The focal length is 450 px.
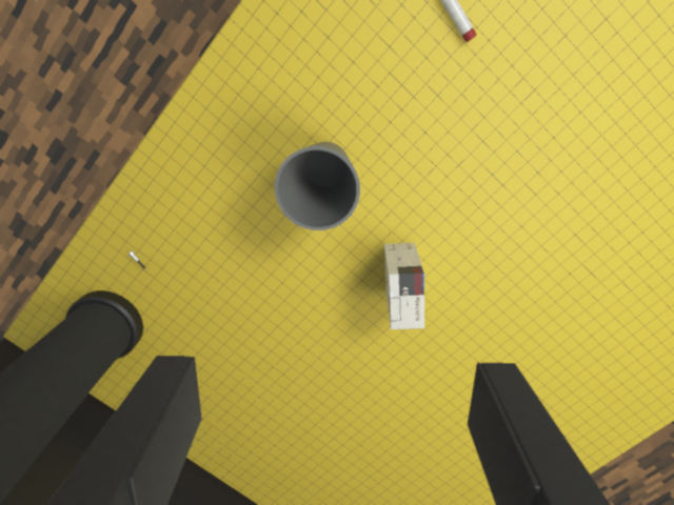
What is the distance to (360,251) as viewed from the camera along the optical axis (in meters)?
0.524

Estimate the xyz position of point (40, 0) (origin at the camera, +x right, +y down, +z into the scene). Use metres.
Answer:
(-0.708, -0.602, 1.084)

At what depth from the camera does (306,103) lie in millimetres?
467

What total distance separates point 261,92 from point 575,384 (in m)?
0.517

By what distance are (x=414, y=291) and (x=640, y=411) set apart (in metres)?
0.386

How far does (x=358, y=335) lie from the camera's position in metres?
0.565

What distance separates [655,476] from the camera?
1526 millimetres

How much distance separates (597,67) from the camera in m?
0.442

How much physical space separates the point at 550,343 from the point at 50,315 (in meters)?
0.627

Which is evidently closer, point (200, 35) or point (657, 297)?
point (657, 297)

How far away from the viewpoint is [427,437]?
0.619 meters

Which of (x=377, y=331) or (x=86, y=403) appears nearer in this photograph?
(x=377, y=331)

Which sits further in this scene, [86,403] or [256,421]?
[86,403]

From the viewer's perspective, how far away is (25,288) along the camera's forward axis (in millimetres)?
1375

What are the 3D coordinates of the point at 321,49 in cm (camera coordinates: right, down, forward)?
(-1.5, -20.0, 44.8)

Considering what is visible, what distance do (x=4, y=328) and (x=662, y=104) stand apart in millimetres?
1731

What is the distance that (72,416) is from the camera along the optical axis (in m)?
0.642
